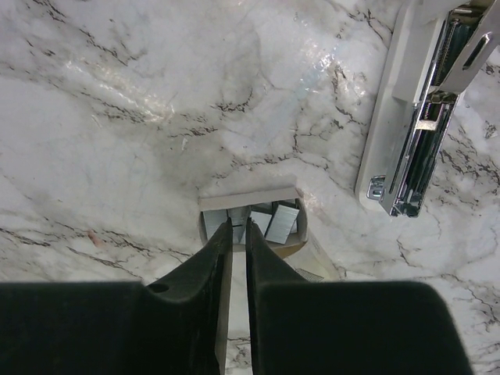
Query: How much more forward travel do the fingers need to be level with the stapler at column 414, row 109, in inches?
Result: Around 1.1 inches forward.
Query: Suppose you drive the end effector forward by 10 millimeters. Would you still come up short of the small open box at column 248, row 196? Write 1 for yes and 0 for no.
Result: 1
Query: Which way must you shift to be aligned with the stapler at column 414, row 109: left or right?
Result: Right.
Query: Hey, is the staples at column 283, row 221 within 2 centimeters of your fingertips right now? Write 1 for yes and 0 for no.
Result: 0
